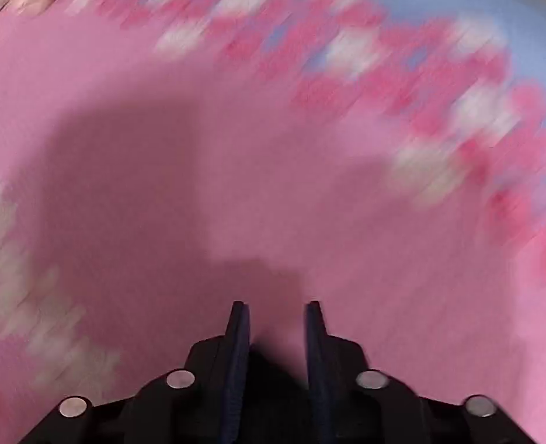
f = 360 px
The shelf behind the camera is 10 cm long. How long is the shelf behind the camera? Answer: The shelf behind the camera is 10 cm long.
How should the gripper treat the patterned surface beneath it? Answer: Touch it lightly and avoid scraping.
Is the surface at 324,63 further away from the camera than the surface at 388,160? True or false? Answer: True.
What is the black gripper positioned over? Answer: The black gripper is over a pink surface with a floral pattern.
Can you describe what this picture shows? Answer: A blurry close view shows a black gripper with round silvery screws in front of a pink surface with pink and white flower-like patches and some blue at the top right.
